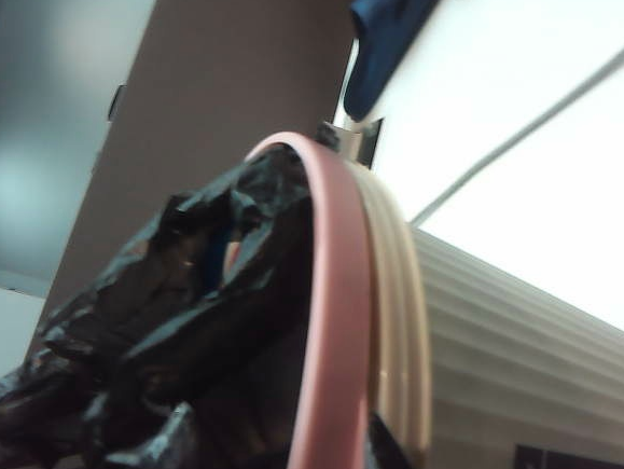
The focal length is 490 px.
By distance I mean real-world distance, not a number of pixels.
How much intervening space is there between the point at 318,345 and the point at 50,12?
5.972 meters

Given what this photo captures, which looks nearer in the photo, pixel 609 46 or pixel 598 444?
pixel 598 444

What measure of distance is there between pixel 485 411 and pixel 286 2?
2.655 ft

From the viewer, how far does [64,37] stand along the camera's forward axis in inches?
198.48

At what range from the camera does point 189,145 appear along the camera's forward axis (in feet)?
2.387

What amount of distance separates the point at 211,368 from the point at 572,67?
0.447m

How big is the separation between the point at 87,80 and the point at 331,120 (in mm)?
5104

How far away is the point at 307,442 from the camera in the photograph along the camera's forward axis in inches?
4.05

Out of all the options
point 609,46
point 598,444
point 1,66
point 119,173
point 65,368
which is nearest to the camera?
point 598,444

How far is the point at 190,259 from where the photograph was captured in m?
0.231

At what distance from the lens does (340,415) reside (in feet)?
0.352

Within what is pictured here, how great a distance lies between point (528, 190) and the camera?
439 millimetres

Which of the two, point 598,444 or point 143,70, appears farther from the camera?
point 143,70

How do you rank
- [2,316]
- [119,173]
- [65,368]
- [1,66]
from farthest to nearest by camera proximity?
[1,66] > [2,316] > [119,173] > [65,368]

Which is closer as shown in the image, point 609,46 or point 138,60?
point 609,46

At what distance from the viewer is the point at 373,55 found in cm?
74.9

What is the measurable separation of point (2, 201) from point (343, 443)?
19.363 feet

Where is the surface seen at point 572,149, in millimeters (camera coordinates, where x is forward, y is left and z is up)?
(410, -221, 72)

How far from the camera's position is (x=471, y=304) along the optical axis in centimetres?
16.2

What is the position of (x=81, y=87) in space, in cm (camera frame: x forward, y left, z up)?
(515.5, 237.7, 151.3)

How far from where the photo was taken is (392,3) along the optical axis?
27.39 inches

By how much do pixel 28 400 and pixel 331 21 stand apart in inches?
31.46

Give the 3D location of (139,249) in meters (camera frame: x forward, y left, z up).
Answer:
(0.221, 0.077, -0.007)
